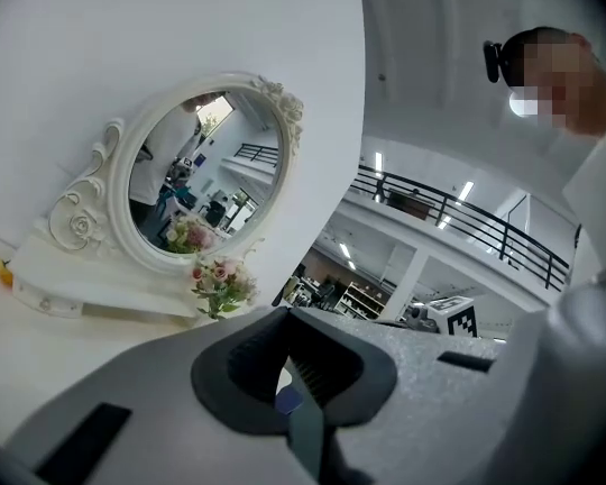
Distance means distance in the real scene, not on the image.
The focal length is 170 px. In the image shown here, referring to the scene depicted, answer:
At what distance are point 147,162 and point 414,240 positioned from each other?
10.018ft

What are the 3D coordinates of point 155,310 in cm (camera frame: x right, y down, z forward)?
(-36.4, 18.2, 32.4)

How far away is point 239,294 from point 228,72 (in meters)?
0.59

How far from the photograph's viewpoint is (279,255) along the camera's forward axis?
2.895ft

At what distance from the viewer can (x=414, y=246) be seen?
2448 millimetres

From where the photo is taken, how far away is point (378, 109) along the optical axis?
335.8cm

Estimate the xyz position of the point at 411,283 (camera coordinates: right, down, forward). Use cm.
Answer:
(160.9, 62.4, 232.9)

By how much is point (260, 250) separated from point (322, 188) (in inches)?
19.67

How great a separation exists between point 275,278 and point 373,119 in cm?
469.5

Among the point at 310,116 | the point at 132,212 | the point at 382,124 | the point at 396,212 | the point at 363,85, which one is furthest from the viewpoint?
the point at 382,124

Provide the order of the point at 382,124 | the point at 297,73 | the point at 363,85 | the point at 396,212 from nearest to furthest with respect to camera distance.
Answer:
1. the point at 297,73
2. the point at 363,85
3. the point at 396,212
4. the point at 382,124

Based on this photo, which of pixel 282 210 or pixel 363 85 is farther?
pixel 363 85

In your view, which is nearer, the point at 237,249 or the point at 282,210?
the point at 237,249

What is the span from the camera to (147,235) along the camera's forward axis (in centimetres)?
38.1

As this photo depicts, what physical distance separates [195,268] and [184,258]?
0.443 feet

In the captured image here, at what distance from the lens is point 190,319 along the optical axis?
432 millimetres

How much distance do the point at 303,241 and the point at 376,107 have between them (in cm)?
444.7

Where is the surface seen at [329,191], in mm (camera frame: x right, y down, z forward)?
(168, -316, 1025)

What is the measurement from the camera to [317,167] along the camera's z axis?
774 millimetres

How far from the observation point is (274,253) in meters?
0.82

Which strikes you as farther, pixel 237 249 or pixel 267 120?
pixel 237 249

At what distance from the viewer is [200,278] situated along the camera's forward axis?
0.37 meters

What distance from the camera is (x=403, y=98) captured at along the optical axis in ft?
9.35
